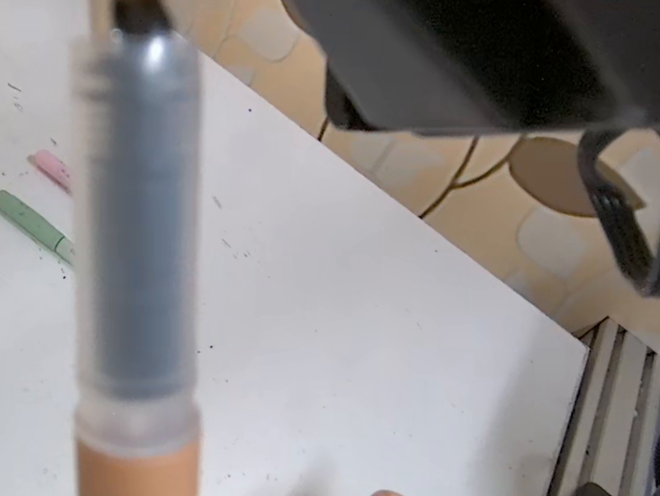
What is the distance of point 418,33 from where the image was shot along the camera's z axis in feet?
0.250

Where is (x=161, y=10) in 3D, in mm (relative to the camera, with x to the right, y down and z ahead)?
(-12, -16, 45)

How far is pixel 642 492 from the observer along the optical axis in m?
0.562

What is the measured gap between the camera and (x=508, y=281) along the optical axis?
28.96 inches

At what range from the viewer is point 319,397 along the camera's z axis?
456 millimetres

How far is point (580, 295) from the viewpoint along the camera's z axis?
71.7cm

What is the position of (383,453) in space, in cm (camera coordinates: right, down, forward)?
(3.2, 13.0, 45.3)

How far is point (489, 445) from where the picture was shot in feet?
1.679

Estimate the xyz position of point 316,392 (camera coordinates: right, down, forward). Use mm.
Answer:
(-12, 95, 458)

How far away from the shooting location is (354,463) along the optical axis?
1.425 ft

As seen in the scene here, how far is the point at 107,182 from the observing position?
0.152 feet

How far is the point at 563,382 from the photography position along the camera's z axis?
1.989 feet

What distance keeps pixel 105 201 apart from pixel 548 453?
542 mm
